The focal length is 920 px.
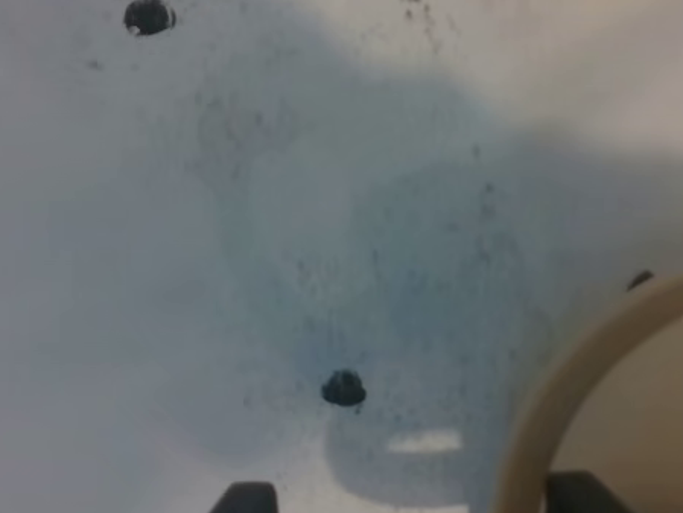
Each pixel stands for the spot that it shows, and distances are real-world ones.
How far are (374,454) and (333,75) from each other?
0.235 feet

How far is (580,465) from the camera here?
151mm

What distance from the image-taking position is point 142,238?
17.5 centimetres

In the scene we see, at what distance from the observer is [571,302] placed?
0.173 meters

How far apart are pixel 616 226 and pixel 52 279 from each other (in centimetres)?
10.6

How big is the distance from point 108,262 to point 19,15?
4.7cm

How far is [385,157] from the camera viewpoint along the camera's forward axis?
17.2cm

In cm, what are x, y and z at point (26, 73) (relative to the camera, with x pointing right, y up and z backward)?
(-5.7, 3.3, -17.4)

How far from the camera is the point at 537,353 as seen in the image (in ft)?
0.569

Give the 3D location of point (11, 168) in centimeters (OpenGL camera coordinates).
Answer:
(-6.0, 1.6, -17.5)

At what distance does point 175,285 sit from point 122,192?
0.020m

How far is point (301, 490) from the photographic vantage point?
177mm

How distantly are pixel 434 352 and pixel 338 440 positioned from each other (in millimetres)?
25

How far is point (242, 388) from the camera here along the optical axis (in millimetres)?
176

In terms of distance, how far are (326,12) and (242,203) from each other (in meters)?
0.038

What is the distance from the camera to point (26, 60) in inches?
6.83

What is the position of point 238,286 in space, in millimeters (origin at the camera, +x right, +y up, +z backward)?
(-19, -6, -175)

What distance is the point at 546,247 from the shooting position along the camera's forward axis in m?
0.173
